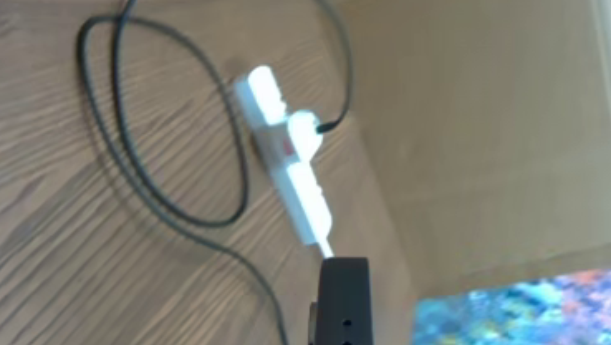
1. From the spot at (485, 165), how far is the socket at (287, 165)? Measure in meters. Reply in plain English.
The real-world distance between the spot at (485, 165) and the socket at (287, 165) is approximately 0.492 m.
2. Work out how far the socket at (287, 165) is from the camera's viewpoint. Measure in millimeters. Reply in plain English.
Along the camera's viewing axis, the socket at (287, 165) is 594 mm out.
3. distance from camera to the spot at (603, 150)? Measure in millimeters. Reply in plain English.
In this image, the depth of the spot at (603, 150) is roughly 877 mm.
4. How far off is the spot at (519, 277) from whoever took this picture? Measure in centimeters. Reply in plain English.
Measured from the camera, the spot at (519, 277) is 100.3 cm away.
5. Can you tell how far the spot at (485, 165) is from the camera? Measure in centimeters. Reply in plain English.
The camera is separated from the spot at (485, 165) by 94.6 cm.
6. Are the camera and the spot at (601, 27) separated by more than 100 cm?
No.
